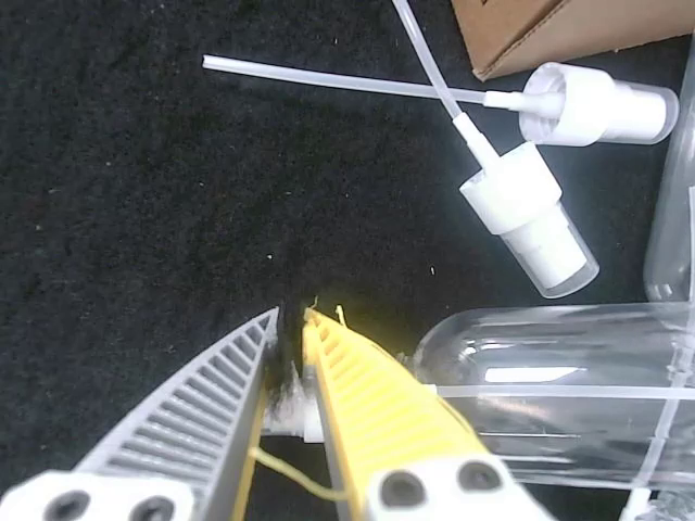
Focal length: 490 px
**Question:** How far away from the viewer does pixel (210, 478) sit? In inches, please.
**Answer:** Estimated at 3.3 inches.

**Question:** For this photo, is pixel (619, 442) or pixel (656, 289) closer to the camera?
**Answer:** Pixel (619, 442) is closer.

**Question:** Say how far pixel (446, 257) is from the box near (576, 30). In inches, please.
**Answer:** Somewhere around 2.9 inches.

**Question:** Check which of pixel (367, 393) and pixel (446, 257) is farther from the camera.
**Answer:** pixel (446, 257)

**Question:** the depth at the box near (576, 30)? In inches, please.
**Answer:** I'd estimate 5.5 inches.

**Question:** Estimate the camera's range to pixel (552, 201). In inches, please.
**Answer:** About 5.6 inches.

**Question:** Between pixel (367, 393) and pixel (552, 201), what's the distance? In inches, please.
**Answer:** Approximately 3.2 inches.

